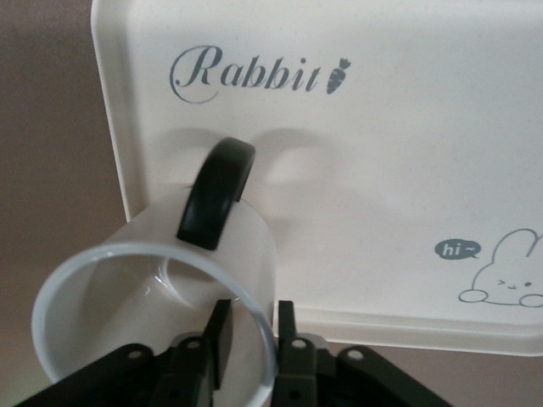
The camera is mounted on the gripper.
[INFO] offset to the cup located at <162, 298>, gripper frame (millimeters; positive means right and down and forward): -59, -3, +39
